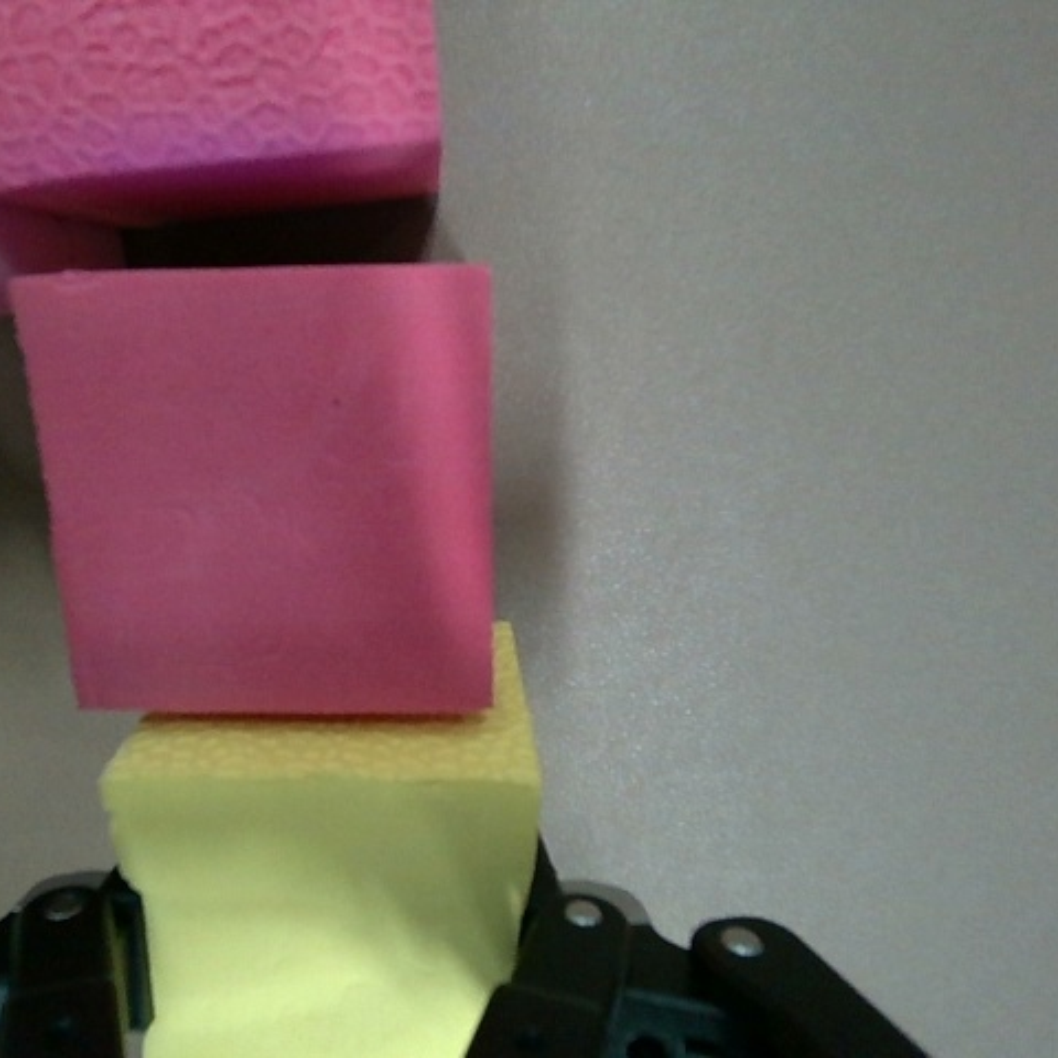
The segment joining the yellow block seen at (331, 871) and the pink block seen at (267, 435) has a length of 6.0 cm.
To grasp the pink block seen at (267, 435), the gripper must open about 5.6 cm.
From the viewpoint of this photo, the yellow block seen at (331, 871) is 11.7 cm away.
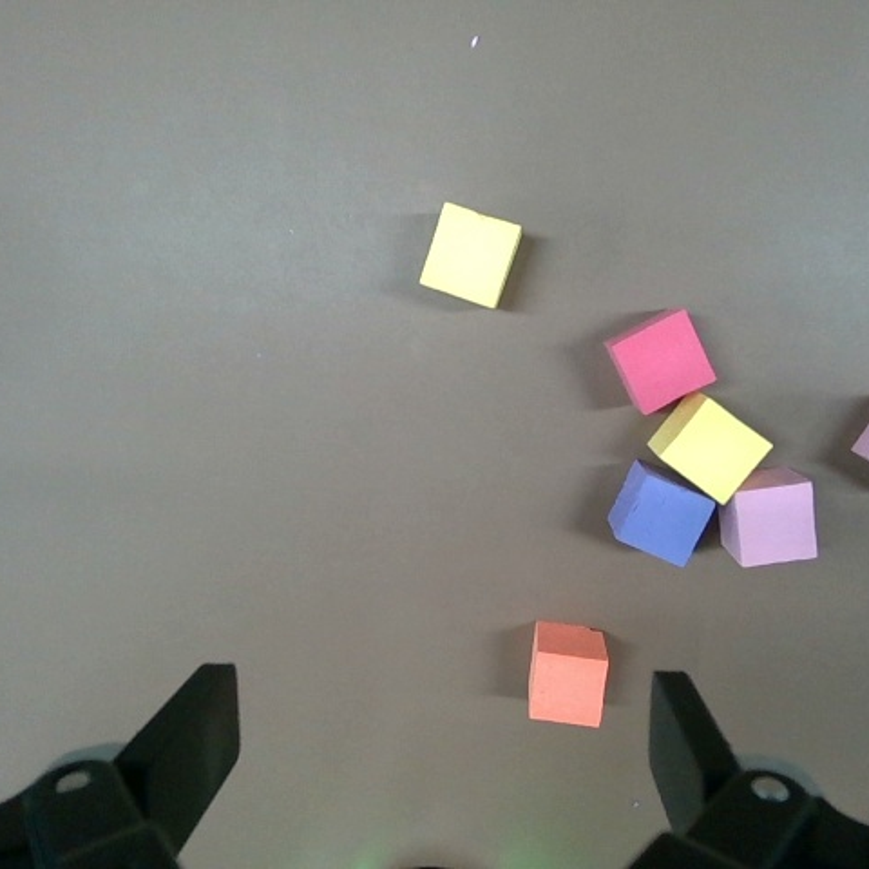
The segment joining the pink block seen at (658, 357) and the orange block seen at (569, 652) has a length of 25.4 cm.
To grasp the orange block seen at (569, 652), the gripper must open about 6.2 cm.
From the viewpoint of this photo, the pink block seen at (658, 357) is 52.8 cm away.
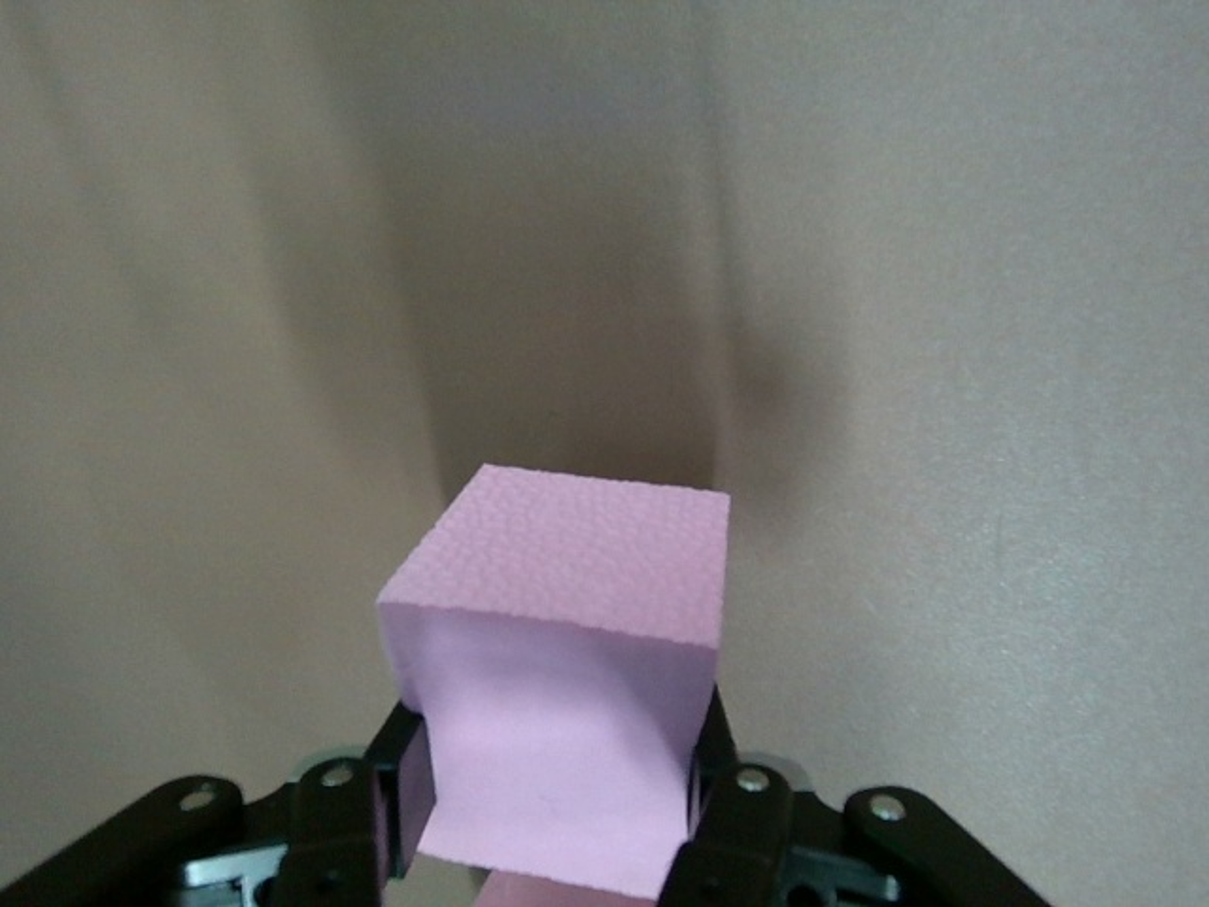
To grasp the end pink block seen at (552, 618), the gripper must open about 5.7 cm.
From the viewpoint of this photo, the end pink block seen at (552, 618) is 12.2 cm away.
